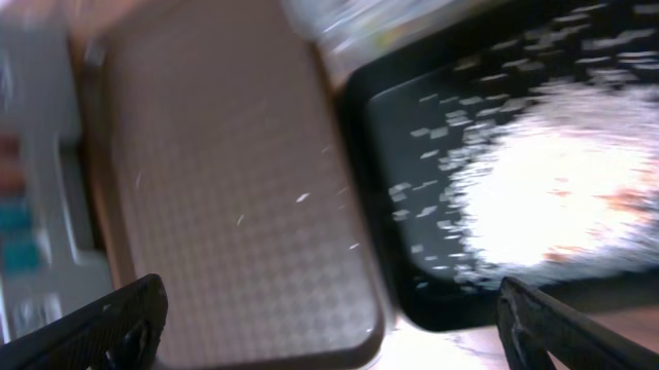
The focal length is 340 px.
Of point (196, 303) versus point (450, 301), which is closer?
point (450, 301)

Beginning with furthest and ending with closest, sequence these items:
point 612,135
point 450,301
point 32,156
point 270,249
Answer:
point 32,156 > point 270,249 > point 450,301 > point 612,135

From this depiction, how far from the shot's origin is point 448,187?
24.6 cm

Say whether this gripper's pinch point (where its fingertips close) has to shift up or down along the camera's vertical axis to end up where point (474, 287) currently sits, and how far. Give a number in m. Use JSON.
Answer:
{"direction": "down", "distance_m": 0.040}

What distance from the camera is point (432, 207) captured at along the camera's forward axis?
0.821ft

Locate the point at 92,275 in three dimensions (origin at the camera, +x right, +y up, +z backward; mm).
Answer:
(-273, -108, -386)

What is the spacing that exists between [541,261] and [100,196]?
1.506 feet

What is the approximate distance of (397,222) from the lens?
0.856 feet

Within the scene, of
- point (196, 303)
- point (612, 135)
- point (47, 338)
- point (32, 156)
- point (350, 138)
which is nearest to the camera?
point (47, 338)

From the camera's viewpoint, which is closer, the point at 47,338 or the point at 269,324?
the point at 47,338

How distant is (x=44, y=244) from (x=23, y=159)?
3.80 inches

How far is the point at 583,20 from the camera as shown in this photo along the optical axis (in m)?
0.21

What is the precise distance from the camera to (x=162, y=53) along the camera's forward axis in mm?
364

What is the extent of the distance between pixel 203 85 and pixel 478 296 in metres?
0.31

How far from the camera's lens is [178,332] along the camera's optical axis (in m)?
0.35

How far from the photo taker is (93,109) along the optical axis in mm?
411

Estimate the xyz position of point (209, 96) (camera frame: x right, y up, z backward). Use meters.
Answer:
(-0.118, 0.089, -0.337)

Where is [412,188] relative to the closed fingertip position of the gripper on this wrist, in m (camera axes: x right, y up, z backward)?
(0.066, 0.031, -0.162)

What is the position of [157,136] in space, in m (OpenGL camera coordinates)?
(-0.187, 0.052, -0.367)

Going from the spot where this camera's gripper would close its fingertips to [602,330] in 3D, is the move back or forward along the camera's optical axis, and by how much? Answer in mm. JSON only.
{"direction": "back", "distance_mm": 31}

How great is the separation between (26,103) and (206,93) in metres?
0.23

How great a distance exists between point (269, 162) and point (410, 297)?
16.6cm

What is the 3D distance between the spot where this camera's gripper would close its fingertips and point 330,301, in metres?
0.20

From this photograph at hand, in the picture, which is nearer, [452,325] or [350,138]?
[452,325]

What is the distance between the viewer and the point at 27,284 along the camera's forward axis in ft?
1.10

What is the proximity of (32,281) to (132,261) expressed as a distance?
8.9 centimetres

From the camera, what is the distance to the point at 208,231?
0.34 meters
